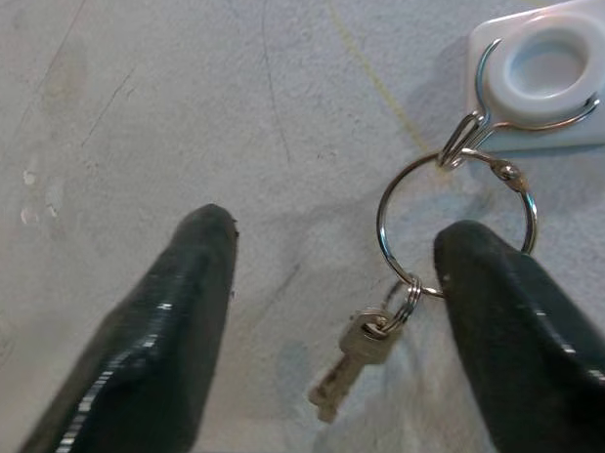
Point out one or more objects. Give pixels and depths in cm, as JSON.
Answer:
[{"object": "white hook plate", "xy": [551, 81], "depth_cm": 11.0}]

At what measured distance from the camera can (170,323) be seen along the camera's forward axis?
61 millimetres

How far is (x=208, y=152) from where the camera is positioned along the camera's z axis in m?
0.18

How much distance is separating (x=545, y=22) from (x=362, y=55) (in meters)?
0.06

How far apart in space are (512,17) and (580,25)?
2.0cm

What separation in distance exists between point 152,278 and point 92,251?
17.7cm

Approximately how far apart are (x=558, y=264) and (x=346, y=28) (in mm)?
115

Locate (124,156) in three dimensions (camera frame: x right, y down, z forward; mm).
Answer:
(-100, -39, 220)

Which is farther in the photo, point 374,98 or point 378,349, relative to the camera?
point 374,98

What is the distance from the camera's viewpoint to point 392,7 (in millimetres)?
147

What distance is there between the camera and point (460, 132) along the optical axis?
0.12 m

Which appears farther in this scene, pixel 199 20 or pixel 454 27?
pixel 199 20

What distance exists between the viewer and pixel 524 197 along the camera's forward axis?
0.366 ft

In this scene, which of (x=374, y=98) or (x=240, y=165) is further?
(x=240, y=165)

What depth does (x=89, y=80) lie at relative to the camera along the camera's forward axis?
25.4 cm

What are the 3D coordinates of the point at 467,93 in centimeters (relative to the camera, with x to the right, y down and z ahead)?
(5.3, -4.3, 12.6)

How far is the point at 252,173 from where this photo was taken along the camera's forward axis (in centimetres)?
17.0

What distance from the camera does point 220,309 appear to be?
0.08 meters
